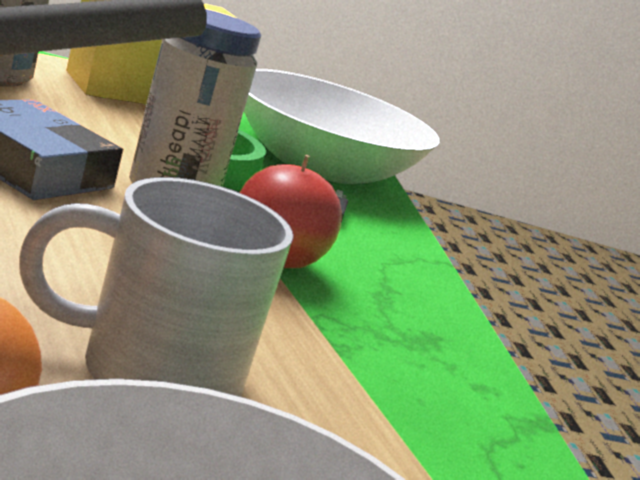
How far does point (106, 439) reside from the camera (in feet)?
1.065

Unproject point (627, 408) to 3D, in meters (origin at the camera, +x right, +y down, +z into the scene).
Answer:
(0.867, 0.475, 2.699)

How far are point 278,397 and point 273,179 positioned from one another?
159 millimetres

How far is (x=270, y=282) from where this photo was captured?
40.5 cm

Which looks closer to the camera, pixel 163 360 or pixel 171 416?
pixel 171 416

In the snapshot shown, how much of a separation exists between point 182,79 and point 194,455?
1.015 ft

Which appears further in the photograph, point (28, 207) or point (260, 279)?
point (28, 207)

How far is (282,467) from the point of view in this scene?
33.8 cm

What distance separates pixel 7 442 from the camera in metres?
0.300

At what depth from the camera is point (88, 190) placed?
1.981 ft

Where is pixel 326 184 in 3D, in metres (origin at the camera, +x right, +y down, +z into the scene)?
(0.004, -0.033, 0.577)

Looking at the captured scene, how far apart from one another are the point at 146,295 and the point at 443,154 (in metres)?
3.649

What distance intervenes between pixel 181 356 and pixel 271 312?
0.444 feet

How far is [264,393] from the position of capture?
1.470ft

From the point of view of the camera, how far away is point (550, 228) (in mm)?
4126

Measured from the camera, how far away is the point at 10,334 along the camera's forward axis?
0.333 metres
